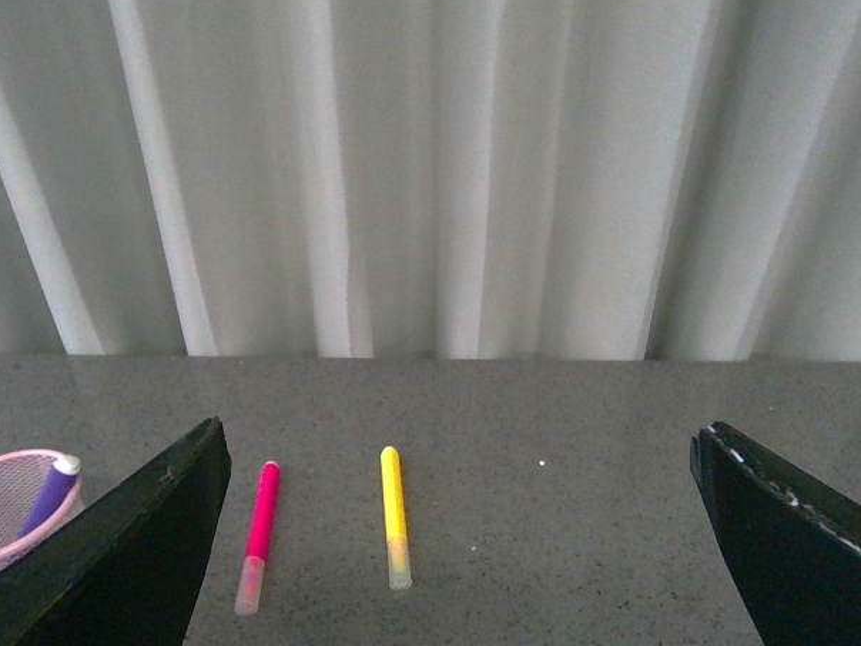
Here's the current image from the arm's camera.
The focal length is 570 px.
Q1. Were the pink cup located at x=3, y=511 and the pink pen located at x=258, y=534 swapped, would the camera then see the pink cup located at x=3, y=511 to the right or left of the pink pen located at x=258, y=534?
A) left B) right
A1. B) right

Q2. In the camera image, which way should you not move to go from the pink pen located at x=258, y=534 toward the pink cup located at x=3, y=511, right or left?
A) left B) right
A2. B) right

